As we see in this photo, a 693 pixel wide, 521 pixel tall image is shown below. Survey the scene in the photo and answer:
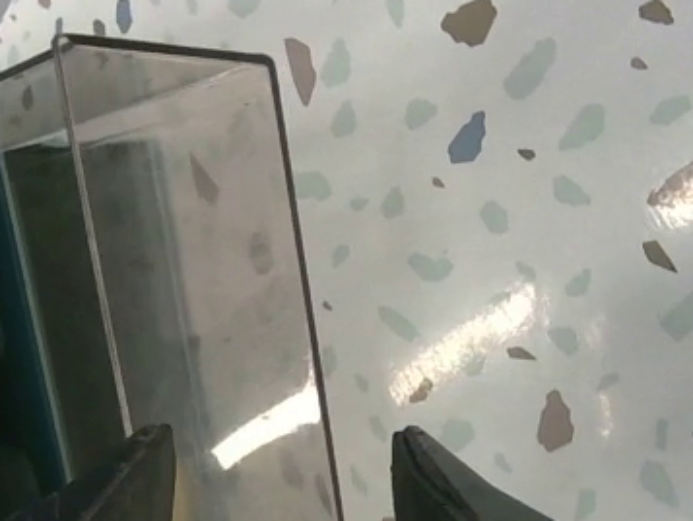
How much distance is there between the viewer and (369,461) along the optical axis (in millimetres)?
321

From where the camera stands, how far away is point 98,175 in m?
0.162

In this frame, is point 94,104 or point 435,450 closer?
point 435,450

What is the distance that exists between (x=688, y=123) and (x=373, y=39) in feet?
0.375

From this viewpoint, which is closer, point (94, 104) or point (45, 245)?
point (94, 104)

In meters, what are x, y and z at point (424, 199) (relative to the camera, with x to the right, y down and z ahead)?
(0.028, -0.022, 0.290)

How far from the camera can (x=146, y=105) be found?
175 millimetres

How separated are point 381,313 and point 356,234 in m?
0.033

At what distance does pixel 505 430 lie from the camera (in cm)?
28.2

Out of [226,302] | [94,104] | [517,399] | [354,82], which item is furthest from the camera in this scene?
[354,82]

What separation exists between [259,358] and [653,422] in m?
0.137

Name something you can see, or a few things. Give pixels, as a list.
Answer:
- clear plastic rectangular box (216, 317)

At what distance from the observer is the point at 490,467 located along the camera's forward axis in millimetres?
287

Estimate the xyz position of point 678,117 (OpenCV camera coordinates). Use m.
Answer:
(0.097, -0.041, 0.237)

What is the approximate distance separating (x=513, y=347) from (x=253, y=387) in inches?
4.63

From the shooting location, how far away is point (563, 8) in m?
0.252

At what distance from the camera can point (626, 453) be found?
0.257 metres

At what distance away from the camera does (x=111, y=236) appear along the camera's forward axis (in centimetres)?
16.3
